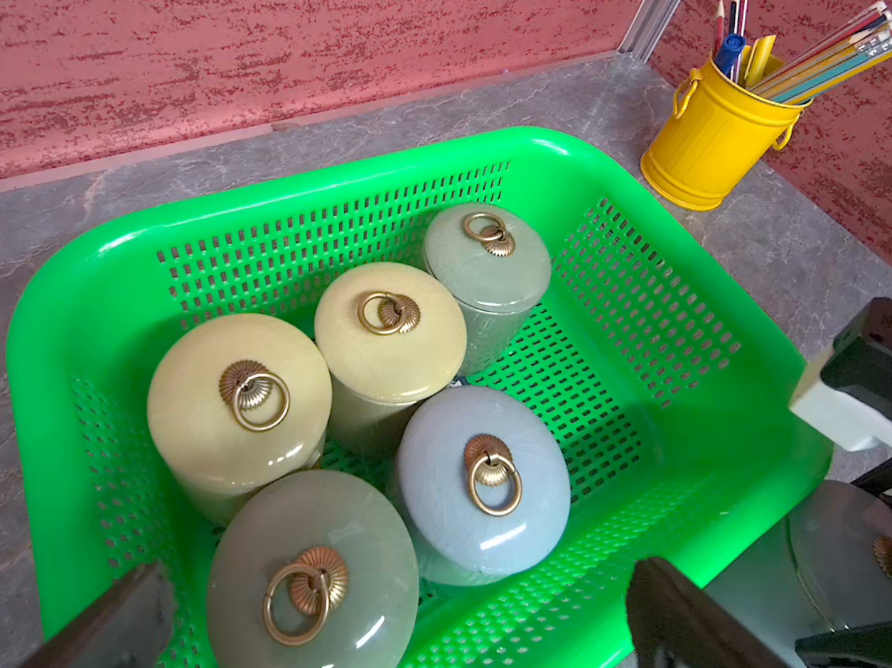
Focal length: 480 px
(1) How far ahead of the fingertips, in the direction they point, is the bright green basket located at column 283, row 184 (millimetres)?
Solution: 220 mm
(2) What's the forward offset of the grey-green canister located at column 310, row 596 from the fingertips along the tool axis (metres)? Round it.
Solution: 0.05 m
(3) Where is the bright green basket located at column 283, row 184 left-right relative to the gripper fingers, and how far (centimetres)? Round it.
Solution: 7 cm left
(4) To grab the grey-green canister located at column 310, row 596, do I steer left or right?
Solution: Left
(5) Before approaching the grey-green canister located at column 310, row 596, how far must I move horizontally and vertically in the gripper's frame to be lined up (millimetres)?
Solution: 31 mm left, 75 mm down
